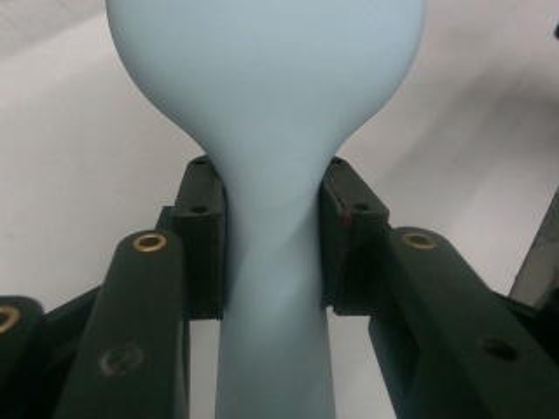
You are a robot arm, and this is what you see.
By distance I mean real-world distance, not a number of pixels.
The Euclidean distance from the spot at pixel [458, 206] to the spot at pixel [304, 393] measures 15.4 cm.
The distance separating the spot at pixel [163, 339] and the spot at pixel [456, 130] is roughly 22.8 cm.
The spot at pixel [458, 206] sits 20.6 cm from the camera.
From the viewpoint of this photo, the spot at pixel [456, 130] is 23.4 cm away.
From the viewpoint of this photo, the spot at pixel [121, 233] is 15.9 cm away.
